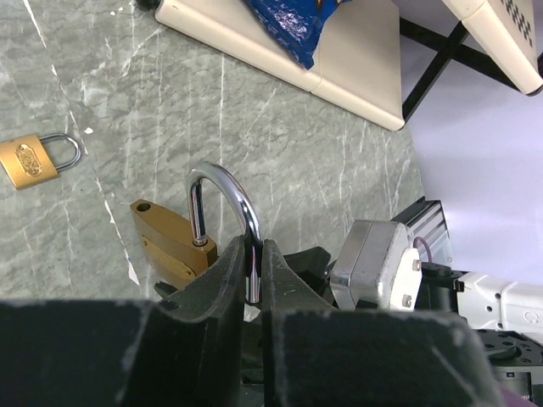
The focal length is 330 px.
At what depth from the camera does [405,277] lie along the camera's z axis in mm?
140

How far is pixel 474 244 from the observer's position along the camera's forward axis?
2.360ft

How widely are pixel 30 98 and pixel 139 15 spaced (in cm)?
13.9

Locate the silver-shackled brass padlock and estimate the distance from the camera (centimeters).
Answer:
(170, 242), 19.6 centimeters

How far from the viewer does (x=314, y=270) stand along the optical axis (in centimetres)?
19.4

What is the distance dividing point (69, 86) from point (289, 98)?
0.272 meters

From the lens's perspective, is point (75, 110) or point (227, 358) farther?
point (75, 110)

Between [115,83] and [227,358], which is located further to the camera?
[115,83]

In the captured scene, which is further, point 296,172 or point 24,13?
point 296,172

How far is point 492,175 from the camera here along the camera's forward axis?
64.6 cm

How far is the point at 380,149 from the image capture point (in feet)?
1.988

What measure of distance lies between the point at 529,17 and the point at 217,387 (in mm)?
614

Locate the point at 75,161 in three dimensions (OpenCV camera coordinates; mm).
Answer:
(-172, -39, 292)

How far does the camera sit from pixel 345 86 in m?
0.502

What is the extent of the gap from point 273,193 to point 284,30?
0.197 m

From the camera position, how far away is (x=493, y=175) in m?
0.645

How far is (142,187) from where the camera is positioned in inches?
12.97

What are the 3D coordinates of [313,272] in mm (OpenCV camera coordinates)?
(25, 39, 194)
